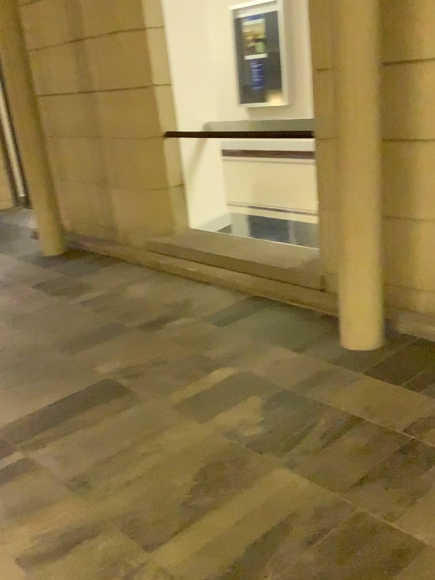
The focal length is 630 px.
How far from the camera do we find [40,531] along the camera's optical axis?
2109mm

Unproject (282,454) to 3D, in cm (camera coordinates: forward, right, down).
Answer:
(238, 25, 62)

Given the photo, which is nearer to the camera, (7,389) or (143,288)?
(7,389)

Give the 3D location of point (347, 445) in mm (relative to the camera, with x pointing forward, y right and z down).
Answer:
(2392, 495, 591)

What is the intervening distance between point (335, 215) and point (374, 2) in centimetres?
97

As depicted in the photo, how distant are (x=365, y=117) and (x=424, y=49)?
1.92 feet

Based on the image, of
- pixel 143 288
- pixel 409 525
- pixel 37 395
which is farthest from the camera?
pixel 143 288

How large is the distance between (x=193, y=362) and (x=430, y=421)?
1220 mm

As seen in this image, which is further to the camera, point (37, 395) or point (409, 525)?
point (37, 395)

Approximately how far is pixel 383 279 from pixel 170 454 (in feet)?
5.50

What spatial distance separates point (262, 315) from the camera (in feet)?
12.3

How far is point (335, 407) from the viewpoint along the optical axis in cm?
267

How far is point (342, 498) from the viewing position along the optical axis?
82.8 inches

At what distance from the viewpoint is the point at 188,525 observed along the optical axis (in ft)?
6.75

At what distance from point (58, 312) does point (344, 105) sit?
2323 mm

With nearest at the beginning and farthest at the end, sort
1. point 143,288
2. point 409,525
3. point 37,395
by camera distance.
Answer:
point 409,525 → point 37,395 → point 143,288

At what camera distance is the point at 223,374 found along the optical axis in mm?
3062

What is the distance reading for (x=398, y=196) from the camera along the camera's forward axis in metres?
3.38

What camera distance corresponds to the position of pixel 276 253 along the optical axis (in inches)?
173

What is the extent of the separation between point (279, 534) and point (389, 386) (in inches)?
41.1

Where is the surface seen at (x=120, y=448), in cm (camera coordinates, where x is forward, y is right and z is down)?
(253, -39, 64)

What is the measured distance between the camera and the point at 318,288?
3870 millimetres
